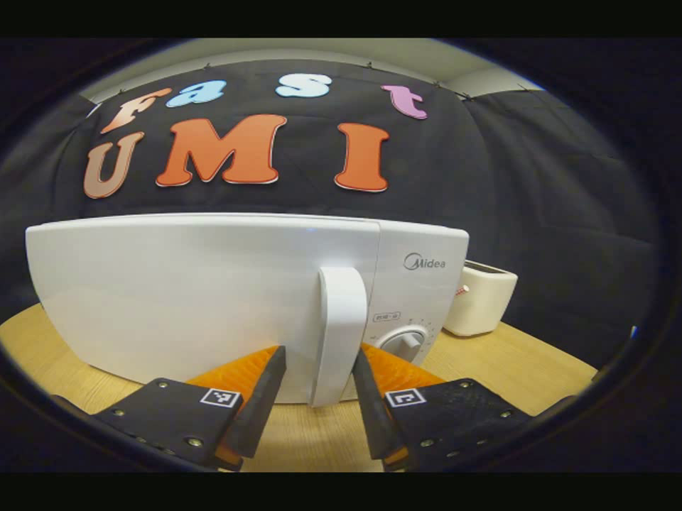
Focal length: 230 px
What's the camera's distance to the microwave near (221, 298)? Measure in cm.
About 11.3 cm.
Along the viewing direction, how far away is the round dial near (404, 345)? Measure in cm.
About 14.9 cm.
Let me know the depth of the surface at (160, 113). Measure in cm.
About 42.9 cm.
The microwave near (221, 298) from the round dial near (404, 345), distance? Measure in cm.
About 12.9 cm.
Checking: how far is the surface at (350, 163) from my camera right now? Measure in cm.
About 56.4 cm.
Could you estimate how far the surface at (361, 291) is from the camera? Measure in cm.
About 11.4 cm.
